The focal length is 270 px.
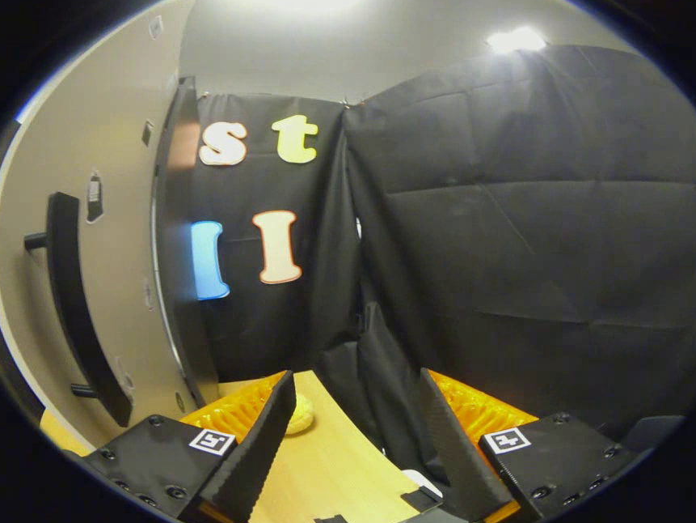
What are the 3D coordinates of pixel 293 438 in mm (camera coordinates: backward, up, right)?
(-507, -511, -147)

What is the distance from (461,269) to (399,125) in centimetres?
56.2

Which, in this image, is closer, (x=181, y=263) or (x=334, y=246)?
(x=181, y=263)

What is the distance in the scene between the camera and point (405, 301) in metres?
0.784

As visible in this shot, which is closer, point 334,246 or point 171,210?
point 171,210

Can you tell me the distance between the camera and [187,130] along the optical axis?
0.417m

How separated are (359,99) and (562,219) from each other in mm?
1102

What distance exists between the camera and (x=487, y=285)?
0.556 m

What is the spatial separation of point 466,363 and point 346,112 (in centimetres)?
119.9

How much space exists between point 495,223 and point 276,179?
793 mm

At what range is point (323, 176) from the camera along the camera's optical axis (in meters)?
1.012

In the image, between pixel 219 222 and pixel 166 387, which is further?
pixel 219 222

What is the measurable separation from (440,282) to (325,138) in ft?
2.712

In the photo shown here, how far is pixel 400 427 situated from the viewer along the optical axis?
830mm

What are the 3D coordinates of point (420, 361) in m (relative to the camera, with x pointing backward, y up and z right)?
(-0.752, -0.364, 0.232)

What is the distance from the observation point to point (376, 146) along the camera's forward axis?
83.5cm

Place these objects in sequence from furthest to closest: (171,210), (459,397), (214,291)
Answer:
(214,291) → (171,210) → (459,397)

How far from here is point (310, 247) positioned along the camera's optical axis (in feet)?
3.322

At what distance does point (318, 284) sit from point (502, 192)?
0.762 meters

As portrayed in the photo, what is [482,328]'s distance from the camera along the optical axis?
0.566m

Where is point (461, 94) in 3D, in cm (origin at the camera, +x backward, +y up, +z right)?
(-54.4, 54.9, 31.7)

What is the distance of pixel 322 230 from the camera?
1.013 m

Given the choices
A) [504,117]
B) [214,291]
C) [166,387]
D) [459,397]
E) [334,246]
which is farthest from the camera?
[334,246]
